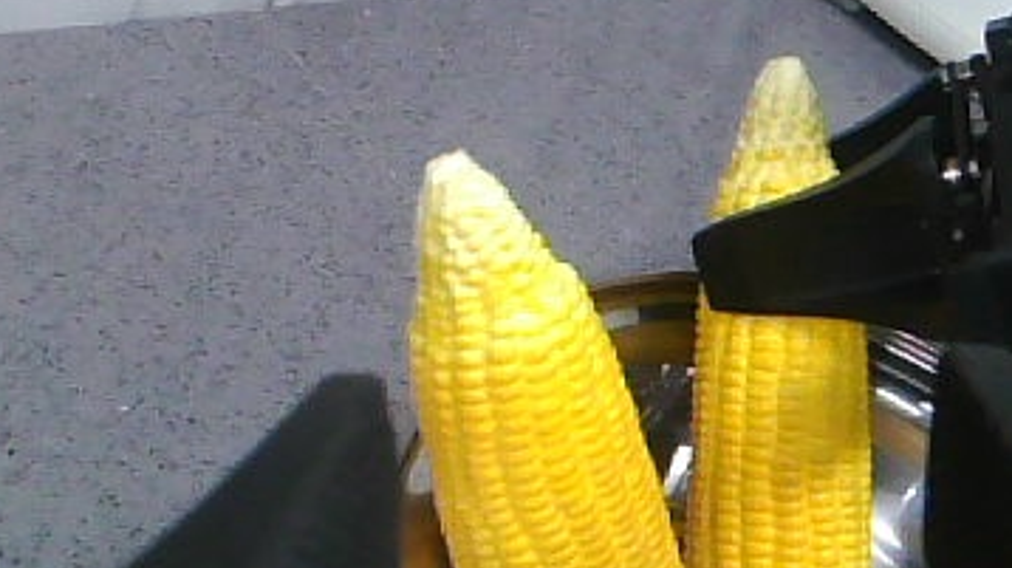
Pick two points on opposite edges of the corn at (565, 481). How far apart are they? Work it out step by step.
Actual size ≈ 4.5 cm
Edge pixels: (442, 519), (645, 458)
Size in pixels = √((645 − 442)² + (519 − 458)²) = 212 px
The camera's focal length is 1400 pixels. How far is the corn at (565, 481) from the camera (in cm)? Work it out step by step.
Distance from the camera = focal length × actual size / size in pixels = 1400 × 4.5 / 212 = 29.7 cm
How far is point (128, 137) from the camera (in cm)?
56.1
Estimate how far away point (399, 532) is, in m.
0.119
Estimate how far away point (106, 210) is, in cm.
52.5
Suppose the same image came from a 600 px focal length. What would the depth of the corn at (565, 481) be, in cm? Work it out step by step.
Distance from the camera = focal length × actual size / size in pixels = 600 × 4.5 / 212 = 12.7 cm
